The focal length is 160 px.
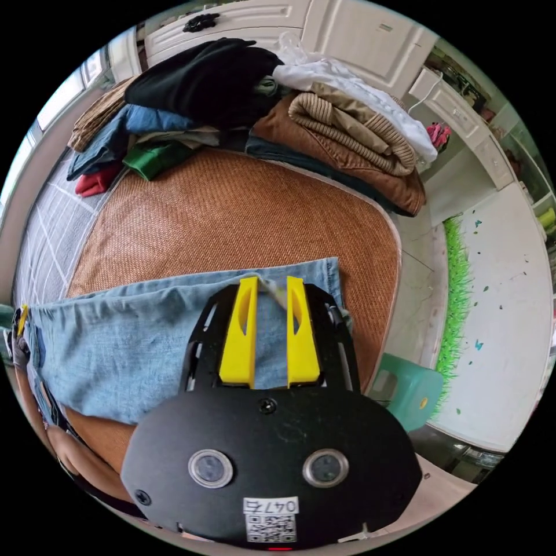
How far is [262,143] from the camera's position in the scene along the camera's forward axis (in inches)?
9.47

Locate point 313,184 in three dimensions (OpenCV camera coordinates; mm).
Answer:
(67, -188, 276)

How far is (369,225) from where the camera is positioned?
0.276 meters

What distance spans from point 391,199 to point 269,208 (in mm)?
236

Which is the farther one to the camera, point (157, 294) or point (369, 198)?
point (369, 198)

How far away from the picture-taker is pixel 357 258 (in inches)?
10.24

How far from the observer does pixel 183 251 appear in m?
0.234

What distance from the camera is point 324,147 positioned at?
206mm

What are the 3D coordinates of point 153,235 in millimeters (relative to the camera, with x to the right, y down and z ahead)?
(-223, -83, 232)

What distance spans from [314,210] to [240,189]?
138mm

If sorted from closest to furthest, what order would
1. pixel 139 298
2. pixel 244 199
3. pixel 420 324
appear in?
1. pixel 139 298
2. pixel 244 199
3. pixel 420 324

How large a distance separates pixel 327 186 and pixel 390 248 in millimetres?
175

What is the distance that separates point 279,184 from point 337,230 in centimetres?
13.7

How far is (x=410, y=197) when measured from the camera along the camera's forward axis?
0.739 feet

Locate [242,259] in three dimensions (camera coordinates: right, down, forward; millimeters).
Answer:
(-54, -34, 242)

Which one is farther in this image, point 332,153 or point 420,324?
point 420,324

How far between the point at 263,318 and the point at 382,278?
8.82 inches

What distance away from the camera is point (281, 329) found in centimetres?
22.4

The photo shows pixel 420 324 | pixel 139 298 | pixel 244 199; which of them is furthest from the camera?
pixel 420 324

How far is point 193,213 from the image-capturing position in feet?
0.805

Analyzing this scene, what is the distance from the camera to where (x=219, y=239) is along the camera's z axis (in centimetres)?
24.3

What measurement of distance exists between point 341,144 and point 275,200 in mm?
151

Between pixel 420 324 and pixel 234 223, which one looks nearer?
pixel 234 223
